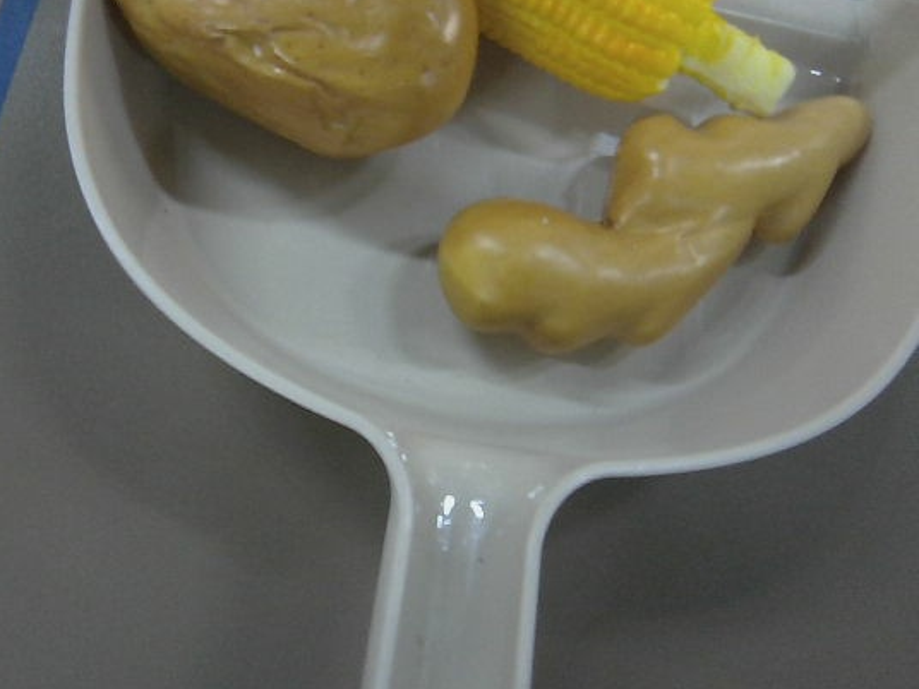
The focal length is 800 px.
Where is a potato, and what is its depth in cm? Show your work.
Pixel: (326, 23)
Edge pixels: (138, 34), (477, 34)
Apparent span = 477 - 138 = 339 px
True span ≈ 7.8 cm
Distance from the camera = focal length · true span / apparent span = 800 · 7.8 / 339 = 18.4 cm
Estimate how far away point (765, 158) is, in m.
0.20
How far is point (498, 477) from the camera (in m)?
0.16
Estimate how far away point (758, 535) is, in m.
0.22
